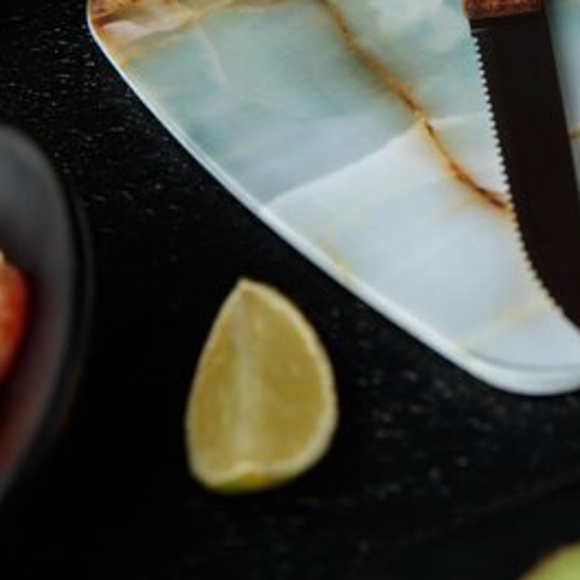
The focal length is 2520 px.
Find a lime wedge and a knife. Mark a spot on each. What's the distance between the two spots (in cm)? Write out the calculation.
Lime wedge: at (260, 394), depth ≈ 53.5 cm
Knife: at (517, 42), depth ≈ 61.4 cm
Difference in the image plane ≈ 9.3 cm
Depth difference = 61.4 − 53.5 = 7.9 cm
Distance = √(difference in the image plane² + depth difference²) = √(9.3² + 7.9²) = 12.2 cm
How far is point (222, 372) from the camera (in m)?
0.539
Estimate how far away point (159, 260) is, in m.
0.583
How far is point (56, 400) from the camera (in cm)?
49.2
